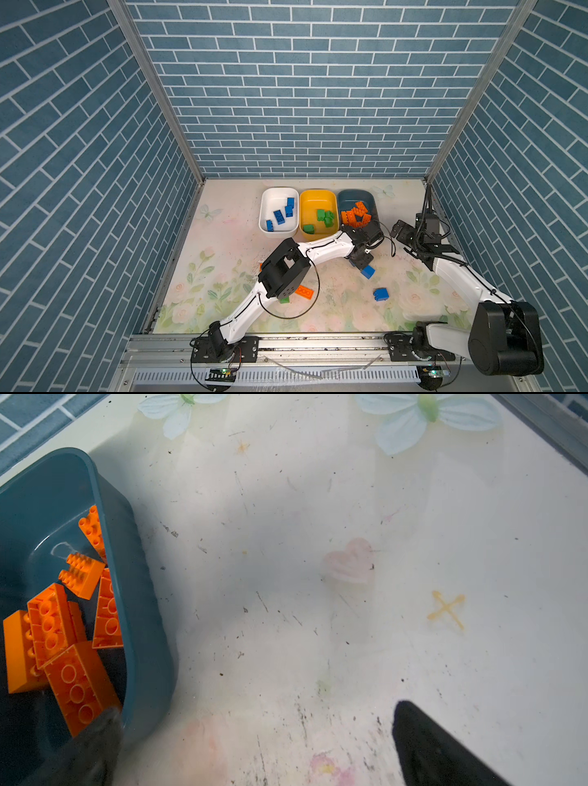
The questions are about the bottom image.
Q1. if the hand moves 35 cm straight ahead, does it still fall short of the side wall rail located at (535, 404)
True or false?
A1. False

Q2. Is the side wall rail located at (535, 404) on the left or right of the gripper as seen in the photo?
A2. Confirmed: right.

